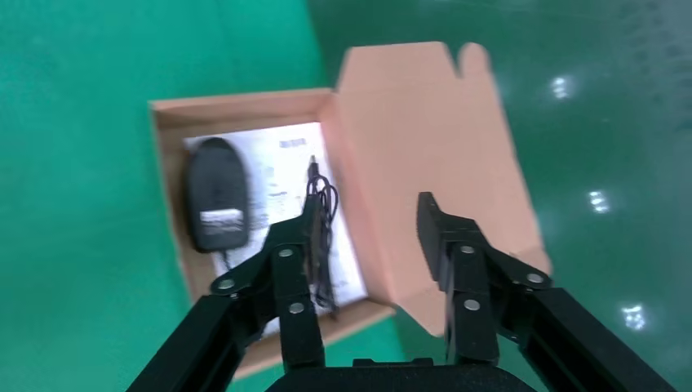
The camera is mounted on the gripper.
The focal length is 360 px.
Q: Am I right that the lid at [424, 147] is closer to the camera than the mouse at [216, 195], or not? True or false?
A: False
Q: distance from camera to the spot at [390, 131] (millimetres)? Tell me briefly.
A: The spot at [390, 131] has a depth from the camera of 405 mm.
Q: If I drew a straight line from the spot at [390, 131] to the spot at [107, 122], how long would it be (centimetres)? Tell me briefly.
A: From the spot at [390, 131] to the spot at [107, 122] it is 28.3 cm.
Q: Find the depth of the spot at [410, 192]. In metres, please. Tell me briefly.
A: Seen from the camera, the spot at [410, 192] lies at a depth of 0.408 m.
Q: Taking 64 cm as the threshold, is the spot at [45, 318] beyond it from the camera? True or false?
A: False
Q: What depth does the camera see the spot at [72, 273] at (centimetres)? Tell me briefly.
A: The camera is separated from the spot at [72, 273] by 29.7 cm.
